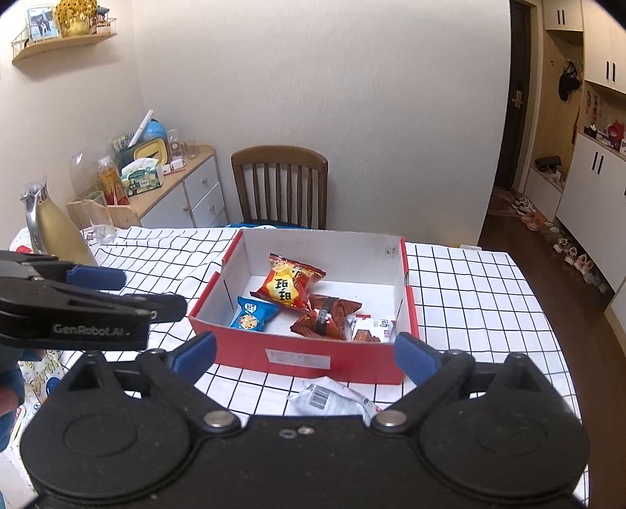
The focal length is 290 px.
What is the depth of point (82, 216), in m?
0.71
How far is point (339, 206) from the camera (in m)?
1.31
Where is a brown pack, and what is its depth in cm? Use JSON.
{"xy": [327, 317], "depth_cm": 39.8}
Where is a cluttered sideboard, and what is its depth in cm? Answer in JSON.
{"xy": [176, 188], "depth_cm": 94.6}
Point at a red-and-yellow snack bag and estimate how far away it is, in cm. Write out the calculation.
Pixel: (288, 288)
Edge pixels: (281, 304), (295, 261)
Span in the image = sqrt((295 - 281)^2 + (304 - 261)^2) = 45 px
True span ≈ 7.6 cm
Depth = focal length * true span / span in the image = 290 * 7.6 / 45 = 49.0 cm
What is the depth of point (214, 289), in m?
0.40
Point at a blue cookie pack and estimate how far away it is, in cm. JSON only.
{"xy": [250, 313], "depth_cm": 43.8}
